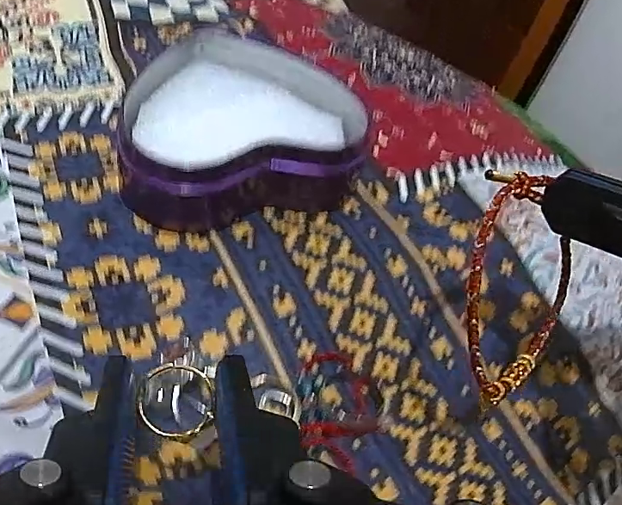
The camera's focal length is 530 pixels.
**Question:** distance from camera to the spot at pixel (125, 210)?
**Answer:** 19.4 centimetres

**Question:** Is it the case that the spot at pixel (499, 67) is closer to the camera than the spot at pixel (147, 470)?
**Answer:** No

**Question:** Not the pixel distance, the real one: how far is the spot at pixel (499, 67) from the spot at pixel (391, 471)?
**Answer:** 189.6 centimetres

